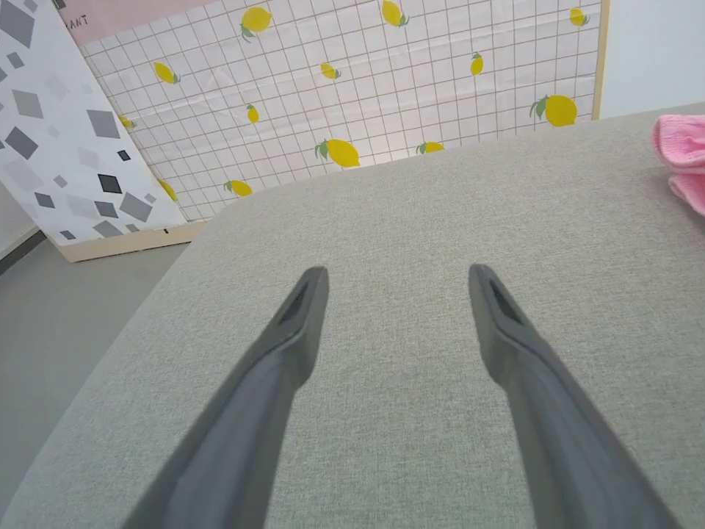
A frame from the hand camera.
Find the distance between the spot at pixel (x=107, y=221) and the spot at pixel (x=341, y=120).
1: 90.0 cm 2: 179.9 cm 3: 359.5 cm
1
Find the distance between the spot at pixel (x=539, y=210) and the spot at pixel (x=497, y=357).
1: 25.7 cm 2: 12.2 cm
1
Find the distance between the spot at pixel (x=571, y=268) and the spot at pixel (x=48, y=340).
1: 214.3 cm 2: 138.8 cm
2
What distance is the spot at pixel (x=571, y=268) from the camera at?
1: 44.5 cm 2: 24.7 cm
2
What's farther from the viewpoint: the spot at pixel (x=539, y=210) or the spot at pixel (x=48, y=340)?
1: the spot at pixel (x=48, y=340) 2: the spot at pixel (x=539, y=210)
1
